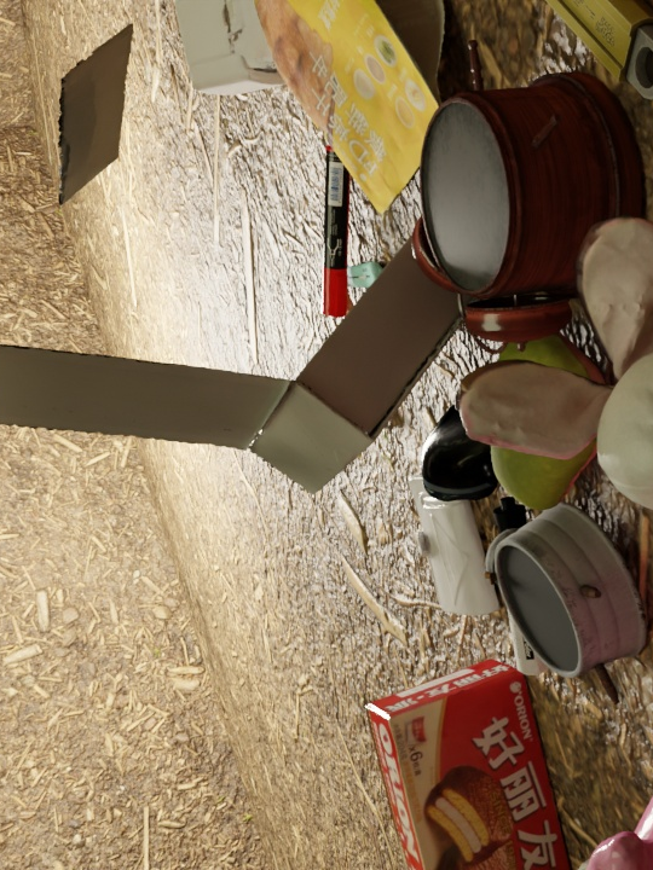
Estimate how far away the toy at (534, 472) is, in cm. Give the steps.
Edge pixels: (551, 335), (541, 511)
Real span parallel to the image plane ≈ 10.3 cm
Apparent span = √((551 − 541)² + (511 − 335)²) = 176 px
Focal length ≈ 1110 px
Depth = focal length × real span ÷ apparent span = 1110 × 10.3 ÷ 176 = 65.0 cm
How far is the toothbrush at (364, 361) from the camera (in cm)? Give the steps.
Edge pixels: (364, 293), (372, 438)
Real span parallel to the image plane ≈ 12.8 cm
Apparent span = √((372 − 364)² + (438 − 293)²) = 145 px
Depth = focal length × real span ÷ apparent span = 1110 × 12.8 ÷ 145 = 98.0 cm
